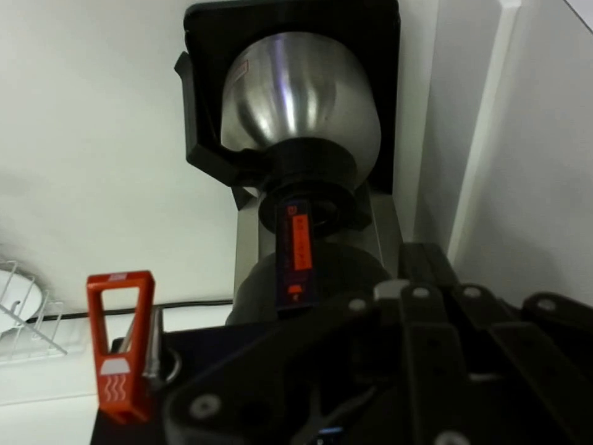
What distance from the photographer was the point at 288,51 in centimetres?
45.6

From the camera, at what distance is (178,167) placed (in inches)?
24.62

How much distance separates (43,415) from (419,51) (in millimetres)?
801

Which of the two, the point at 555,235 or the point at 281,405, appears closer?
the point at 281,405

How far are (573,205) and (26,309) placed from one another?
837 millimetres

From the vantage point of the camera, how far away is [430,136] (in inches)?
22.08

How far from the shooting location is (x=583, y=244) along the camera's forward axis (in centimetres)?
27.1

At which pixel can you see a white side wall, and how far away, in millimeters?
(586,204), 262 millimeters

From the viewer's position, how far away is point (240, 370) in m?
0.097

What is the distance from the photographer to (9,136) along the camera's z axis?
58.2 cm

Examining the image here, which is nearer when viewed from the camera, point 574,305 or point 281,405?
point 281,405

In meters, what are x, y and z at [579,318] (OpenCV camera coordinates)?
(0.071, 0.024, 0.108)

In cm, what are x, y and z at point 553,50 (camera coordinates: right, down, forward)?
(16.4, -11.0, 27.7)

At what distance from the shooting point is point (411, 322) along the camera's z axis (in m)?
0.107

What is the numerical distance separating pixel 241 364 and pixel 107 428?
0.529 feet

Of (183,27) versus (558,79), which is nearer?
(558,79)

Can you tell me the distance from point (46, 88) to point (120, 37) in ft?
0.375

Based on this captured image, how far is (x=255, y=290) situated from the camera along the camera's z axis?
0.303m
